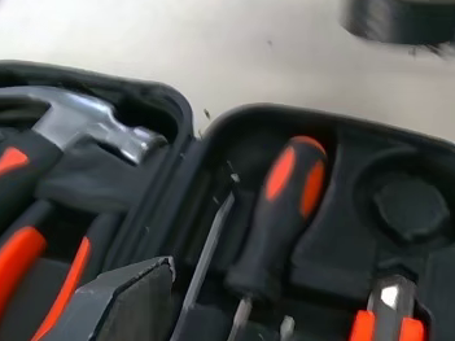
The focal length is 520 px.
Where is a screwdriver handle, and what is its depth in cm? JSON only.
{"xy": [292, 189], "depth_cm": 22.1}
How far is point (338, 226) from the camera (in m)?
0.21
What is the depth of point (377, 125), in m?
0.23
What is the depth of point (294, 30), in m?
0.28
